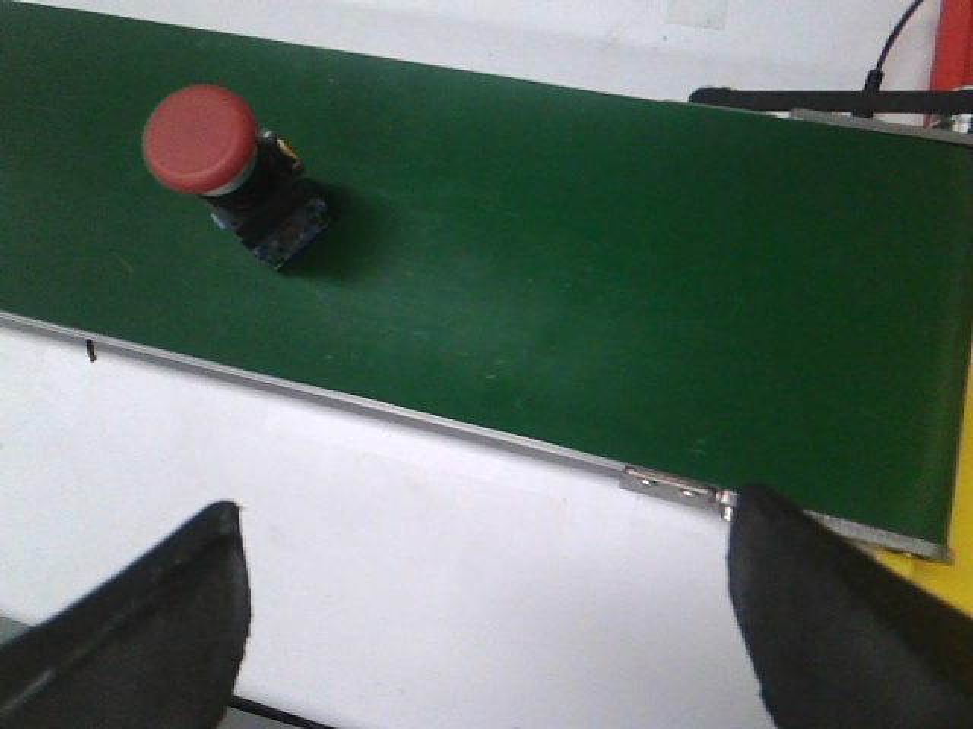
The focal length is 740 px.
- I'm curious how wide the red button @ (201, 129) is.
- 1.4 in.
- Camera distance of the red button @ (201, 129)?
- 9.6 in.
